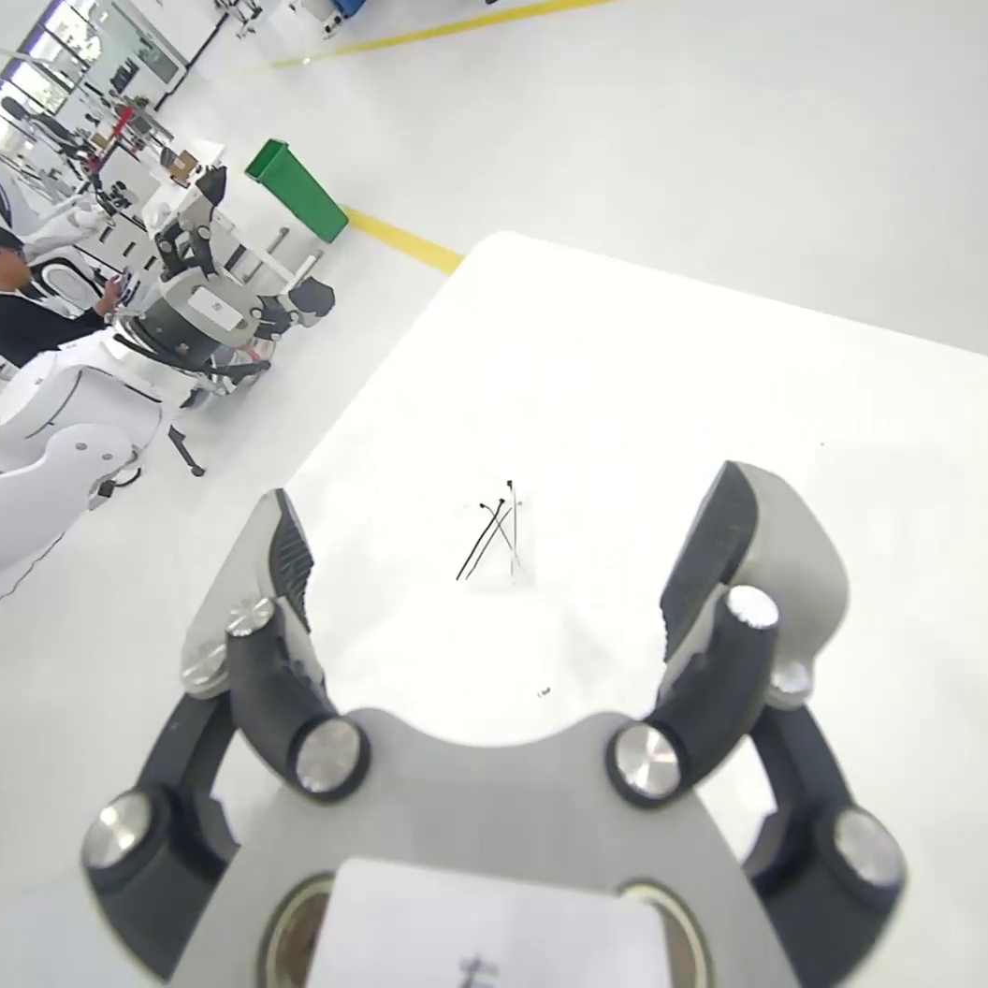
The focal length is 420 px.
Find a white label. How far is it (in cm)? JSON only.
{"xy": [494, 926], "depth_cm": 4.2}
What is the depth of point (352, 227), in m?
2.413
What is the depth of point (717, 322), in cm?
38.6
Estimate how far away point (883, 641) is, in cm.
25.0
